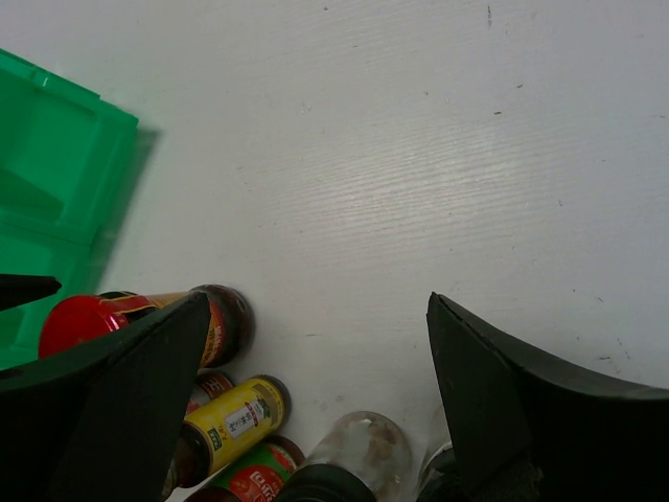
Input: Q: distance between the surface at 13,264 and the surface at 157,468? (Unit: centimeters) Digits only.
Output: 38.6
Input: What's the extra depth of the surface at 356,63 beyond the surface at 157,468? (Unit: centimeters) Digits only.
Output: 20.4
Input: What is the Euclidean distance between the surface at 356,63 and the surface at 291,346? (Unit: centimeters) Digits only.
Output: 22.6
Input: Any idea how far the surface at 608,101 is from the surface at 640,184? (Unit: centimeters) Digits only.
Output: 5.6
